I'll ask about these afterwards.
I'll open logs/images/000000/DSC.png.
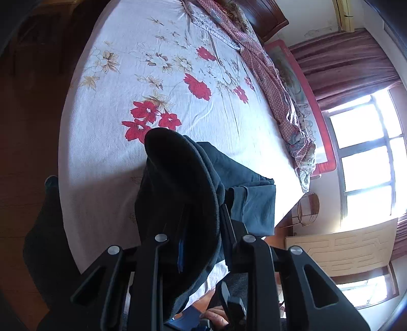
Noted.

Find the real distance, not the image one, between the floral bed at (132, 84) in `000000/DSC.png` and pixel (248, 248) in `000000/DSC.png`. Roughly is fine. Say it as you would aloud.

Thirty-two centimetres.

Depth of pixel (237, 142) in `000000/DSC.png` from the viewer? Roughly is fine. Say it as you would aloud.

Forty-eight centimetres.

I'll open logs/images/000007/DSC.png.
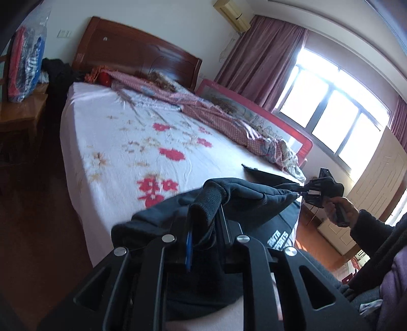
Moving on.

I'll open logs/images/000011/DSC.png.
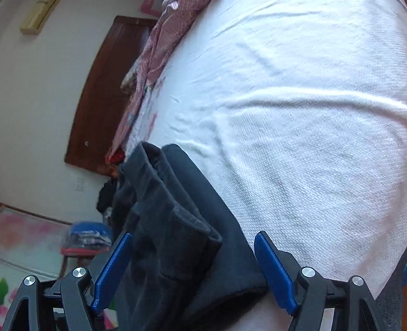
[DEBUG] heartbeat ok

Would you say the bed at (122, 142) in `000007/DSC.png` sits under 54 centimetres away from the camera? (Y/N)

Y.

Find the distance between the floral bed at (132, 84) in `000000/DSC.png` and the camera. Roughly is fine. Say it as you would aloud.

Twenty-five centimetres.

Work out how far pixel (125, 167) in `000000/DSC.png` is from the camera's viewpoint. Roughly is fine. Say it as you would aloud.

Twenty-two centimetres.

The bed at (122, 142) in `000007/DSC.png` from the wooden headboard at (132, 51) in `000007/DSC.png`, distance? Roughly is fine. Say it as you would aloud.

One hundred fifty-two centimetres.

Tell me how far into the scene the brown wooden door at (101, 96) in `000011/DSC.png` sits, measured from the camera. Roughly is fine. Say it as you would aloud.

One hundred sixty-three centimetres.

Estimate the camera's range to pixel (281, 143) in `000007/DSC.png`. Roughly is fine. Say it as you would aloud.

One hundred eleven centimetres.

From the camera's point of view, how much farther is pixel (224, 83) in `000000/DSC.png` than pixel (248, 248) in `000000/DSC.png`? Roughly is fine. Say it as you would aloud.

Forty-six centimetres.

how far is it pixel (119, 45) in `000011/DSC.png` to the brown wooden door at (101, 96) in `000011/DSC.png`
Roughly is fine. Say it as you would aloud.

Fifty-eight centimetres.

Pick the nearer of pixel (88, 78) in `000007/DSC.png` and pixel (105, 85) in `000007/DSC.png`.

Pixel (88, 78) in `000007/DSC.png`.

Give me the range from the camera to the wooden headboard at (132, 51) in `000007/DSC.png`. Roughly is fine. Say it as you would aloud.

One hundred twenty centimetres.

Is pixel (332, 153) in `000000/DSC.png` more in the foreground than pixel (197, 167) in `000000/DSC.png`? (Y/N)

N.

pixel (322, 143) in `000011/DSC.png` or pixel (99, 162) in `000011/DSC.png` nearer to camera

Pixel (322, 143) in `000011/DSC.png`.

